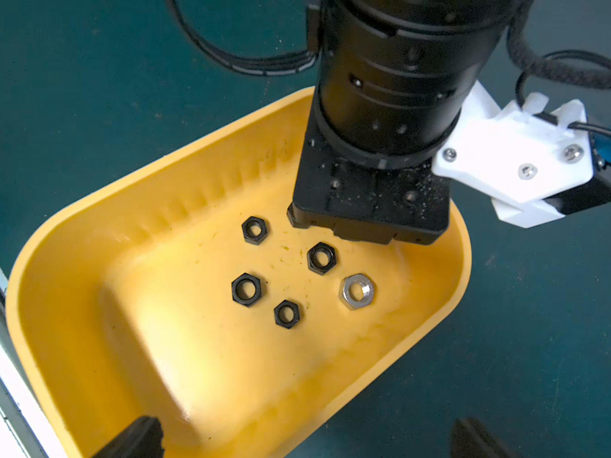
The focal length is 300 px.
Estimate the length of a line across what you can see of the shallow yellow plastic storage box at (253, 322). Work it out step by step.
Physical size: about 16.9 cm
Edges: (129, 174), (331, 415)
Size in the image = sqrt((331 - 129)^2 + (415 - 174)^2) = 314 px
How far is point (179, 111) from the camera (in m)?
0.26
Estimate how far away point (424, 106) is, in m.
0.10
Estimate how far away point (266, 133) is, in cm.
20.6
